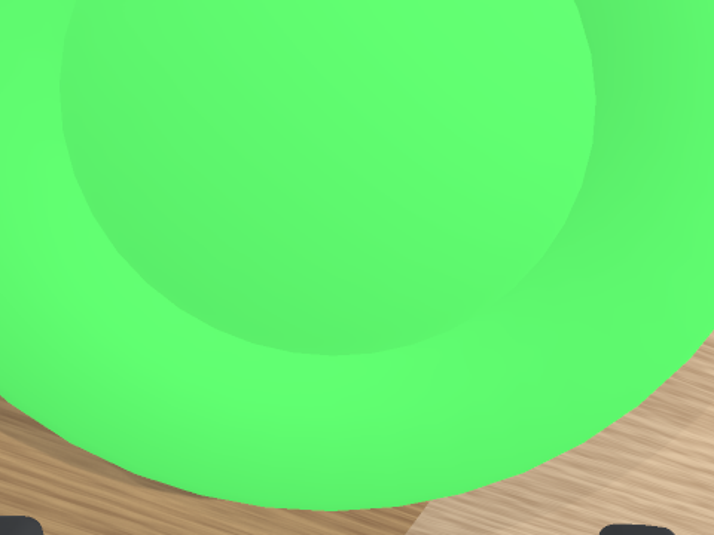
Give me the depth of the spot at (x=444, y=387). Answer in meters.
roughly 0.220 m

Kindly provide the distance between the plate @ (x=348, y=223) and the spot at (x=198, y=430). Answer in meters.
roughly 0.075 m

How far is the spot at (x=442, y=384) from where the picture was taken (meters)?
roughly 0.220 m

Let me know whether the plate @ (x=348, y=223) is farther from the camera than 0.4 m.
no

